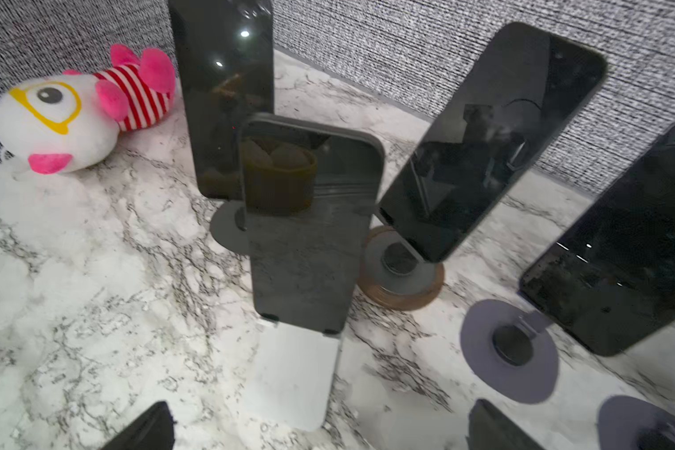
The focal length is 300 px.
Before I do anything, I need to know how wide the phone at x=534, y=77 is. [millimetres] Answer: Width-wise, the phone at x=534, y=77 comes in at 70 millimetres.
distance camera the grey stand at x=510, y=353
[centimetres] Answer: Seen from the camera, the grey stand at x=510, y=353 lies at a depth of 25.6 centimetres.
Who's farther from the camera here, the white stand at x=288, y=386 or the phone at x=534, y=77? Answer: From the camera's viewpoint, the farther of the white stand at x=288, y=386 and the phone at x=534, y=77 is the white stand.
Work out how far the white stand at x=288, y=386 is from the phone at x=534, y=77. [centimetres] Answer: The phone at x=534, y=77 lies at a distance from the white stand at x=288, y=386 of about 25.9 centimetres.
